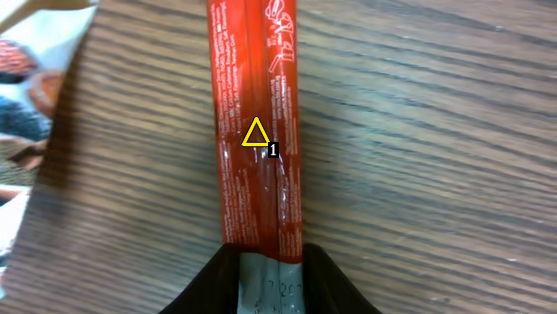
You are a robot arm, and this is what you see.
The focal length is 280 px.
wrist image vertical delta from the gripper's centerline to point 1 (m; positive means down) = -0.04
